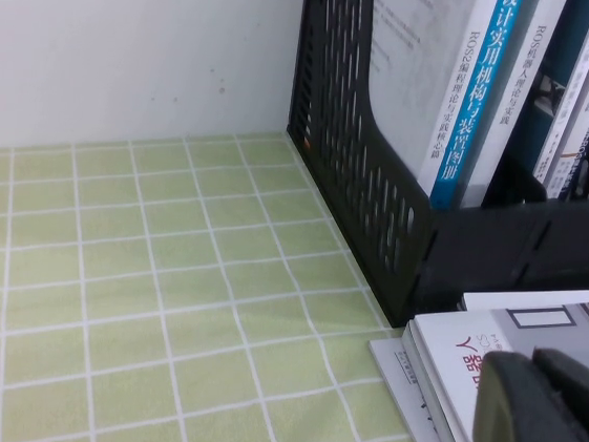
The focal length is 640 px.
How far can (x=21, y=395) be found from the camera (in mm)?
371

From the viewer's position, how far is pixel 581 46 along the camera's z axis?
14.84 inches

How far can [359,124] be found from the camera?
1.590ft

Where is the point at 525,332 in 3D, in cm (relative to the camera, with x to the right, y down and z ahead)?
(15.3, 7.4, 42.6)

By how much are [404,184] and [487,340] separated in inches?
4.51

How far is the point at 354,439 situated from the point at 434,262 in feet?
0.395

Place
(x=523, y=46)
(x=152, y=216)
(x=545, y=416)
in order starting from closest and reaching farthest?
(x=545, y=416)
(x=523, y=46)
(x=152, y=216)

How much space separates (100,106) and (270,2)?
17.6cm

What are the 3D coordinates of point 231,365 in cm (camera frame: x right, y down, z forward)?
(-4.0, 9.2, 40.5)

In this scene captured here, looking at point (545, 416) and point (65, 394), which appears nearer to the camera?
point (545, 416)

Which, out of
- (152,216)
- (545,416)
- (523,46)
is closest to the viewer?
(545,416)

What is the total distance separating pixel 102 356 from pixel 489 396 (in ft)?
1.097

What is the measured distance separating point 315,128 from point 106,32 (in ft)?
0.638

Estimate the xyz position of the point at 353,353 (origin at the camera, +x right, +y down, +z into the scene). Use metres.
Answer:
(0.039, 0.089, 0.426)

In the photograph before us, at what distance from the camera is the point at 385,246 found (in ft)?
1.492

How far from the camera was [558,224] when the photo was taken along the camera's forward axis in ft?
1.389

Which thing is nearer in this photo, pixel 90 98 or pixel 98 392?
pixel 98 392

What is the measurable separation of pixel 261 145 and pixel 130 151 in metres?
0.124

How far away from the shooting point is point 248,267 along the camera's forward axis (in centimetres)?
48.1

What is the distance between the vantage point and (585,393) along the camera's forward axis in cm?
9.6

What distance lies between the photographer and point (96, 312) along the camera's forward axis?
1.406 ft

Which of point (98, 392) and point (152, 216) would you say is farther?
point (152, 216)

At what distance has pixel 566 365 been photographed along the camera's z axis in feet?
0.346
